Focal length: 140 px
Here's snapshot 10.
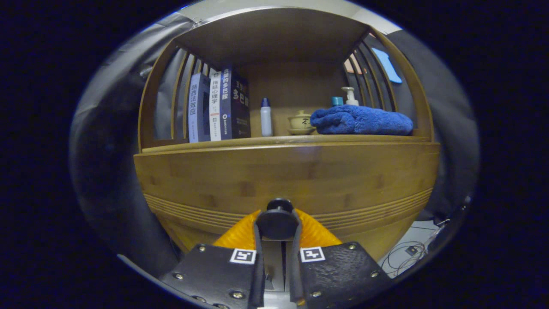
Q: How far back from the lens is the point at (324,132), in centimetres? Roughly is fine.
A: 26 cm
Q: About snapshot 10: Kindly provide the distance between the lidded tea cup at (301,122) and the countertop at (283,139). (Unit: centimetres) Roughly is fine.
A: 24 cm
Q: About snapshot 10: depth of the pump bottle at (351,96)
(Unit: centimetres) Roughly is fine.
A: 36 cm
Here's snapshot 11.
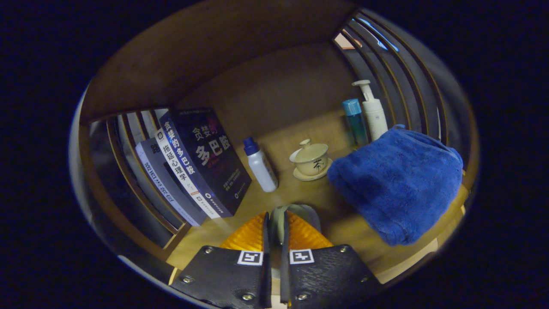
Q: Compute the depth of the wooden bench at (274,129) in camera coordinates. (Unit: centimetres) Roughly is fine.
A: 35 cm
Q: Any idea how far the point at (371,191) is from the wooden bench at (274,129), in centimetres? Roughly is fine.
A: 28 cm
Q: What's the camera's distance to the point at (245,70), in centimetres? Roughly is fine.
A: 29 cm
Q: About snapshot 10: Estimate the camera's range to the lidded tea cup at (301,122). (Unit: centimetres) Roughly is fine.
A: 37 cm
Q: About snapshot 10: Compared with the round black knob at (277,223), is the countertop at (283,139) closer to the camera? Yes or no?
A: no
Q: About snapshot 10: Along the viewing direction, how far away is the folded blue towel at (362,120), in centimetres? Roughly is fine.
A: 16 cm
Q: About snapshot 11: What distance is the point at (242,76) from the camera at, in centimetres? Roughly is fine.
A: 29 cm
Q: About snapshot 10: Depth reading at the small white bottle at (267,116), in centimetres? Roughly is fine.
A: 39 cm
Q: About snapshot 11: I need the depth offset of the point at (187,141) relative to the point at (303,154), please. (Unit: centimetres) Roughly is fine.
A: -6 cm
